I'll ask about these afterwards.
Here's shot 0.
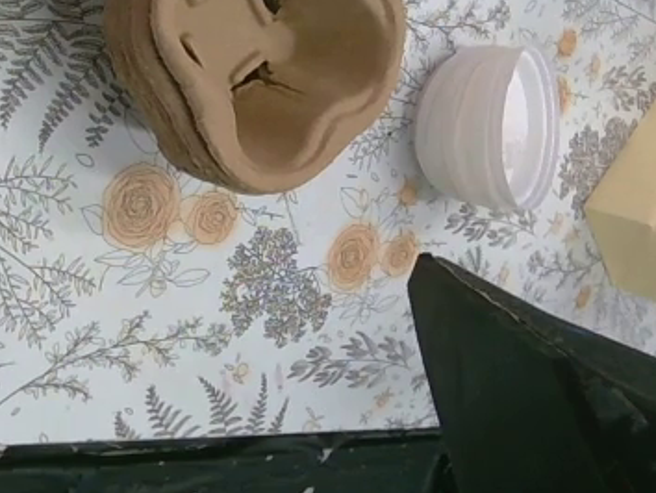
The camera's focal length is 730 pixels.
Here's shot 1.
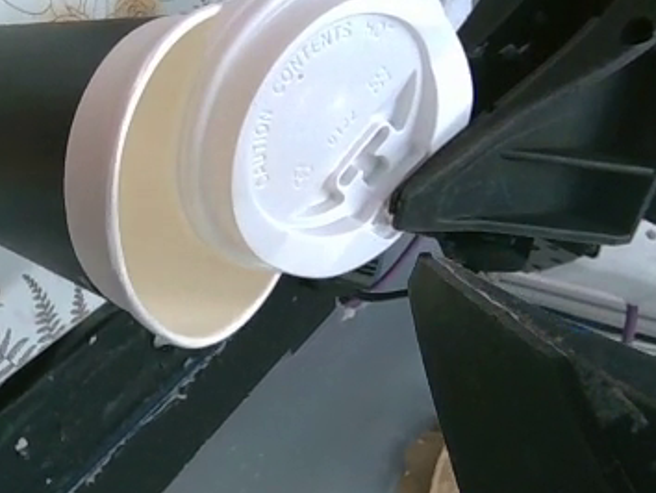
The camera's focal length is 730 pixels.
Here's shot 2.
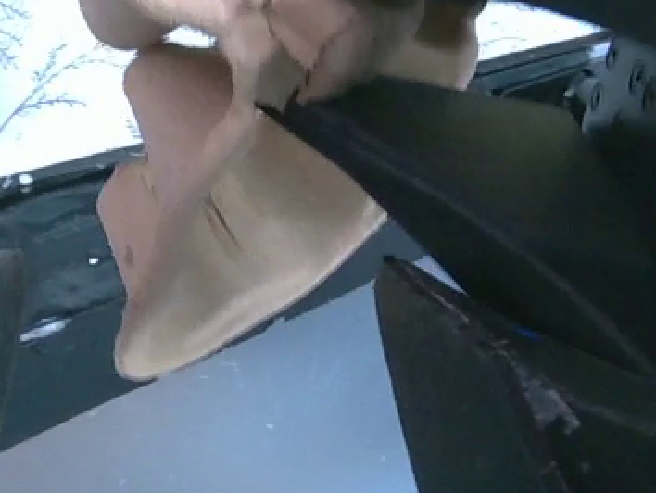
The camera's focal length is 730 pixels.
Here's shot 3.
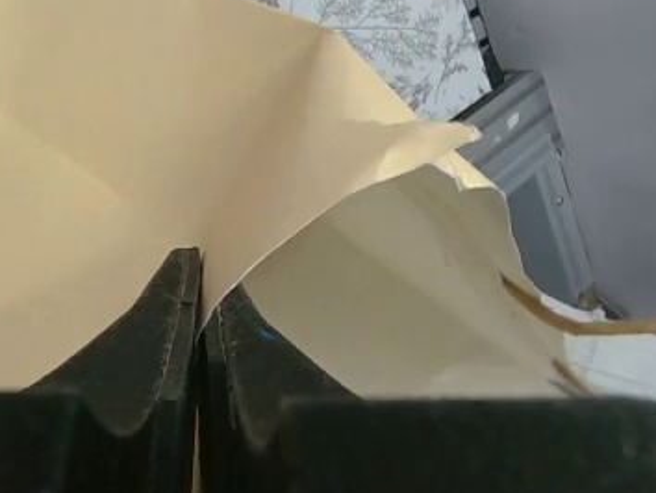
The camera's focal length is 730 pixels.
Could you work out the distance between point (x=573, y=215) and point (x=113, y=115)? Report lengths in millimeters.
677 mm
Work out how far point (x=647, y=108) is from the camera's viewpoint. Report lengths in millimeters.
661 mm
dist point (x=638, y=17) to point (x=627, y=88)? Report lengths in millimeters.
68 mm
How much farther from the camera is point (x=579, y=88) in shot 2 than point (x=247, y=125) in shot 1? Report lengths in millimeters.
421 mm
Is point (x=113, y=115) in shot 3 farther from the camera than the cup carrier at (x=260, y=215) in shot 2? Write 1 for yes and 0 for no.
0
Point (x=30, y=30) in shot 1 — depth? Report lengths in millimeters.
188 mm
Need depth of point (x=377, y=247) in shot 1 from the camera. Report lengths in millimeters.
208 mm
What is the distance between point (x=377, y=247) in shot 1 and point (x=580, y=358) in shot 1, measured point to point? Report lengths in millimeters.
114 mm
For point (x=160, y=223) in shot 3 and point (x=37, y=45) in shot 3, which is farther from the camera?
point (x=37, y=45) in shot 3
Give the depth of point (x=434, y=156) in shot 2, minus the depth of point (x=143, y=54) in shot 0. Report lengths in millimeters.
-95 mm
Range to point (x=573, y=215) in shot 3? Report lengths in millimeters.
785 mm
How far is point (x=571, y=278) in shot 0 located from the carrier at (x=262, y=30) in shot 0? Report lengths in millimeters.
405 mm
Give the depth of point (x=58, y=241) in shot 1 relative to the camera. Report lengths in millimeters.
164 mm
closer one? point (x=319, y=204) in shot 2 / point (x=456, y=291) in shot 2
point (x=456, y=291) in shot 2
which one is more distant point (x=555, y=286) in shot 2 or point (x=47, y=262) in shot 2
point (x=47, y=262) in shot 2
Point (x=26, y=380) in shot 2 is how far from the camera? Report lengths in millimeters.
332 mm
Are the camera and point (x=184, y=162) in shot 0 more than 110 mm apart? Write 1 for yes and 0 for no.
1
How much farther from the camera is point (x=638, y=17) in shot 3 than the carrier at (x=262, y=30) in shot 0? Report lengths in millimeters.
322 mm
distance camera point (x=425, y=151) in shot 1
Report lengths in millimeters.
205 mm
